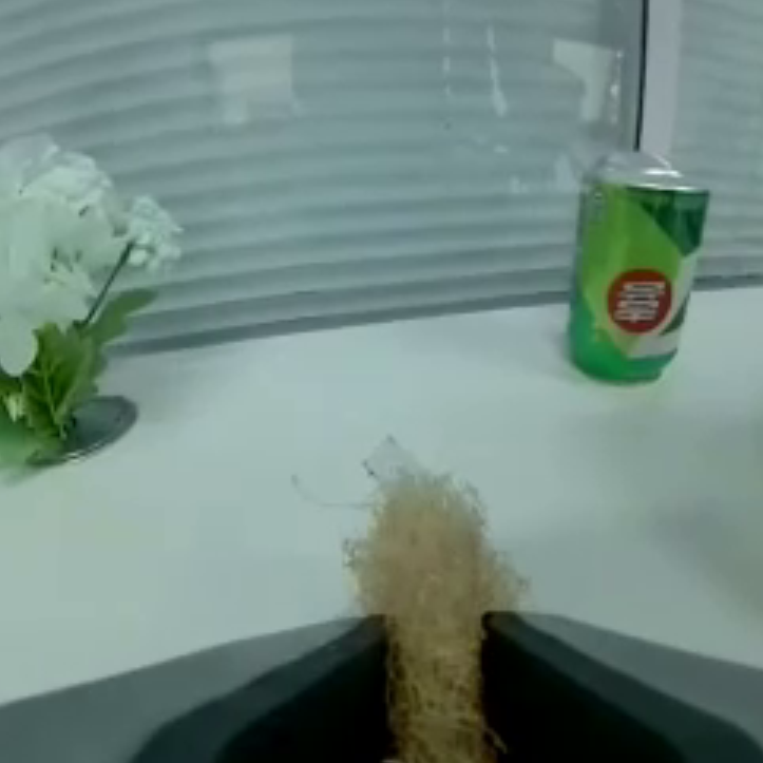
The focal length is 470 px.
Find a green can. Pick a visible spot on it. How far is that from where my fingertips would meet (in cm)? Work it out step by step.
Where the fingertips would meet: at (477, 611), depth ≈ 11.0 cm
Green can: at (637, 216), depth ≈ 21.5 cm
Forward = object depth − fingertip depth = 21.5 − 11.0 = 10.5 cm
Right of the fingertips ≈ 8.6 cm
Down from the fingertips ≈ -13.9 cm
Straight-line distance = √(forward² + right² + down²) = √(10.5² + 8.6² + (-13.9)²) = 19.4 cm
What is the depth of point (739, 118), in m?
0.39
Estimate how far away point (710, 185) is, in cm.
41.6
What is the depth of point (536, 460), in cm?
20.9
